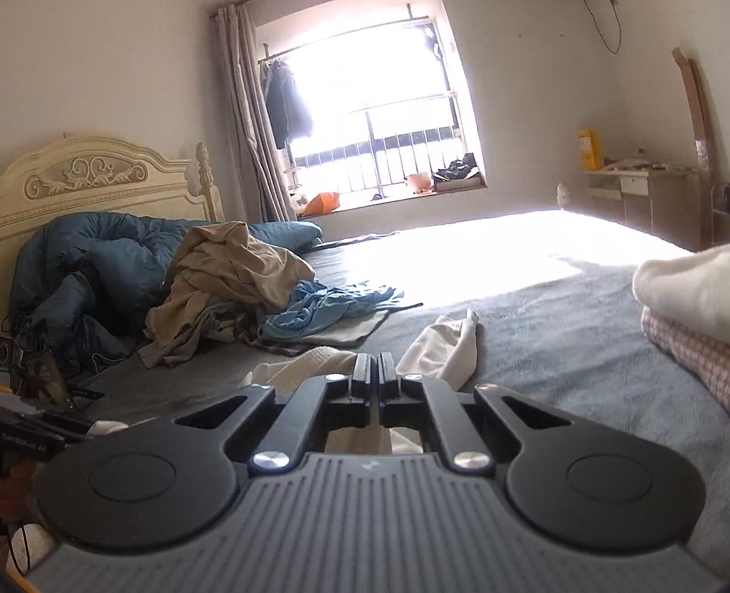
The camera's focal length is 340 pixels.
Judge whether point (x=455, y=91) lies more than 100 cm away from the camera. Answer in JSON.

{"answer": true}

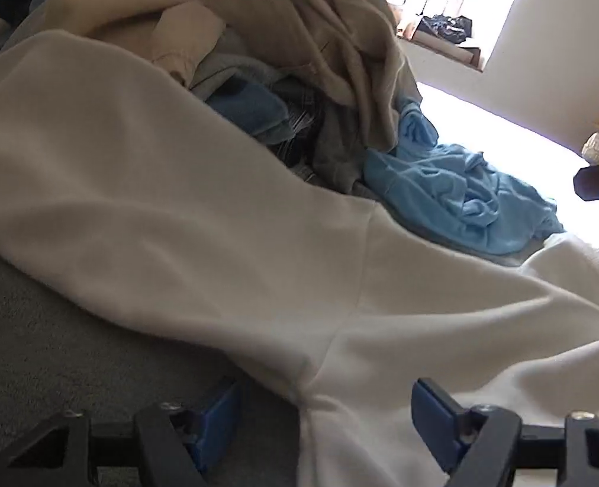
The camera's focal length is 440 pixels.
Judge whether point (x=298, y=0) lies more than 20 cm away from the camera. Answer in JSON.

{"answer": true}

